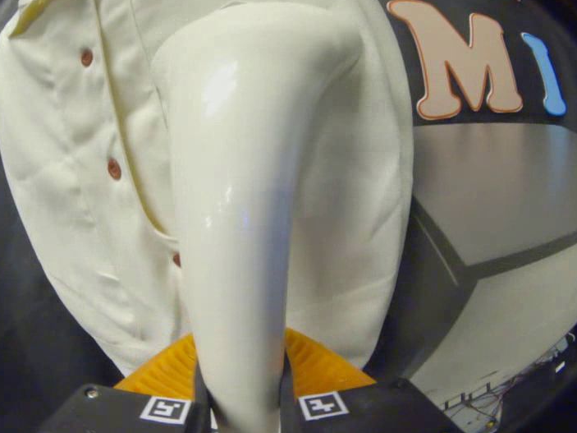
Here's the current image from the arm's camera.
[request] Depth estimate for the shirt at <68, 162>, please. Use cm. Leave out the unit.
[reply] 15.2
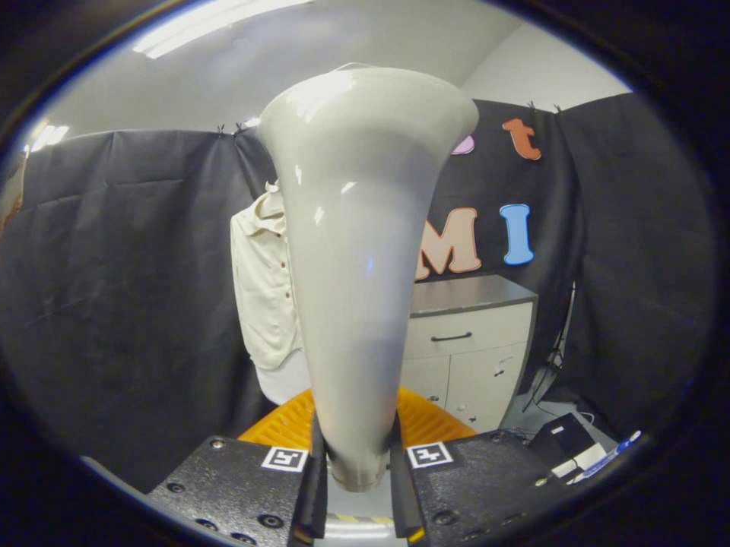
[request] Depth estimate for the spot at <186, 359>, please. Use cm. Leave out the unit.
[reply] 69.3
